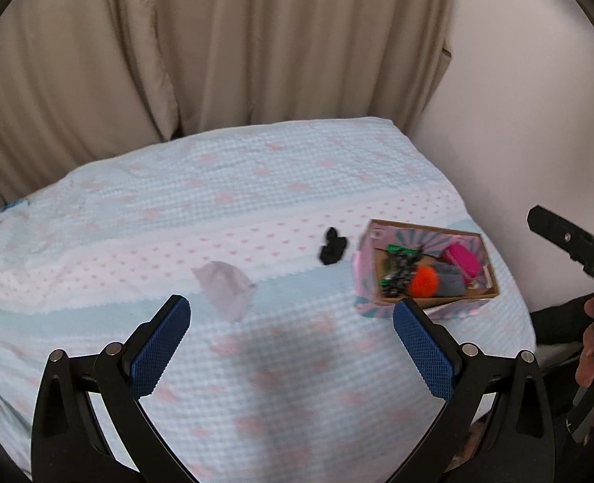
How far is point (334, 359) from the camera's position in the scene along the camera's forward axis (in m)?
0.403

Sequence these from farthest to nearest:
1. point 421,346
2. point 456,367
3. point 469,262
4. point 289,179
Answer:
point 289,179 → point 469,262 → point 421,346 → point 456,367

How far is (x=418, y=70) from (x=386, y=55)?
153mm

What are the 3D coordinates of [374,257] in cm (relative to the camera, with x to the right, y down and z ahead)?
(14.2, 3.1, 42.8)

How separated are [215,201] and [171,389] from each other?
0.456 m

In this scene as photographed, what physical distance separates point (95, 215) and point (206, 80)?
540 mm

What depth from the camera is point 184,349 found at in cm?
38.5

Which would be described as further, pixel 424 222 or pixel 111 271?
pixel 424 222

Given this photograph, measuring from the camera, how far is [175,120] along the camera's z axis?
2.198 feet

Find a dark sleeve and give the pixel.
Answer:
[559, 321]

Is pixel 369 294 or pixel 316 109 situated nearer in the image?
pixel 369 294

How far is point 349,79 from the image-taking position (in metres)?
0.737

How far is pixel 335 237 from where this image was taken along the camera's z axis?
0.530m

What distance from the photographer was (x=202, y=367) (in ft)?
1.219

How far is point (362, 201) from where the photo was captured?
63.7 cm

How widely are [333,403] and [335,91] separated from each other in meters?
0.917

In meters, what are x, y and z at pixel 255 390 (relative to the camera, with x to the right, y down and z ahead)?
(-0.071, 0.260, 0.360)

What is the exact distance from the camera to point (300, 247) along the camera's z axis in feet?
1.766
